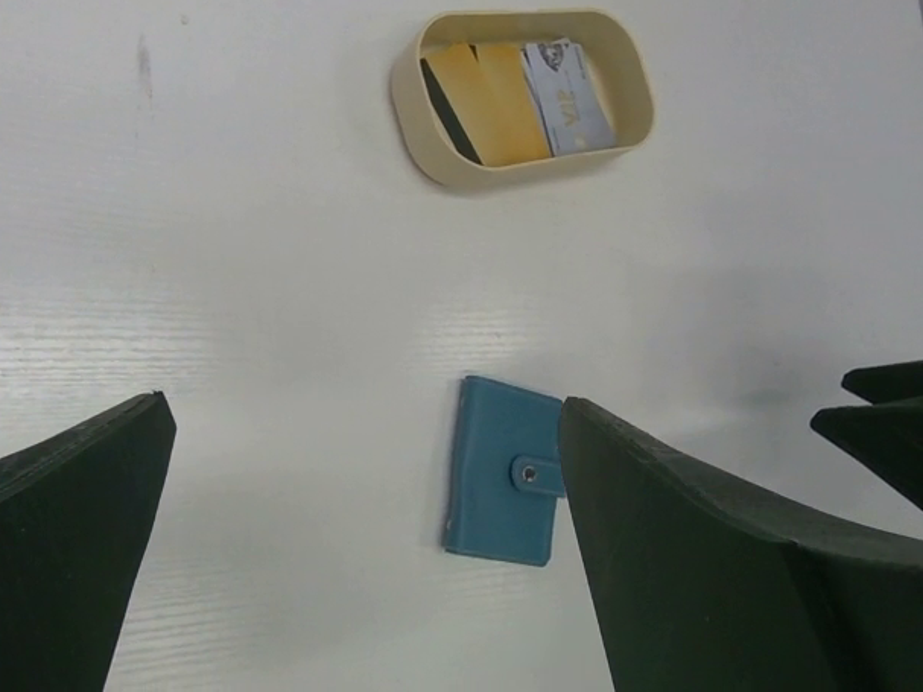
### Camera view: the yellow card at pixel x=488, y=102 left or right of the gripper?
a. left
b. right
b

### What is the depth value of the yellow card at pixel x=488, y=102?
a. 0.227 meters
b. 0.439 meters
b

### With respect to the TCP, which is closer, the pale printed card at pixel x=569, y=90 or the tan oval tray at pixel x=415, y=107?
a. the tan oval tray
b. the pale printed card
a

